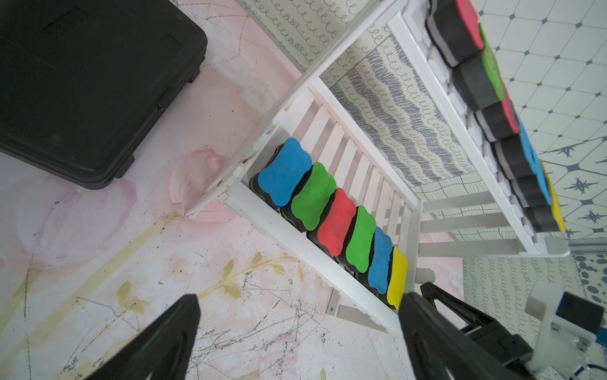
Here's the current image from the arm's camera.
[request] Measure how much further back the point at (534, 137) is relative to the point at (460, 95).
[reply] It's 299 millimeters farther away.
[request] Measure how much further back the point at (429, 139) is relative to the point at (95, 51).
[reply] It's 337 millimeters farther away.
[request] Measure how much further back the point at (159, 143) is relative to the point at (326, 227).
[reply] It's 75 millimeters farther away.
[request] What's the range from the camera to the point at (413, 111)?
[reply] Roughly 508 millimeters.
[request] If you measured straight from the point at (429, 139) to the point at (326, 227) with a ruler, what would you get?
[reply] Straight line: 482 millimeters.
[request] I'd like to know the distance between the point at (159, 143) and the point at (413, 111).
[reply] It comes to 522 millimeters.
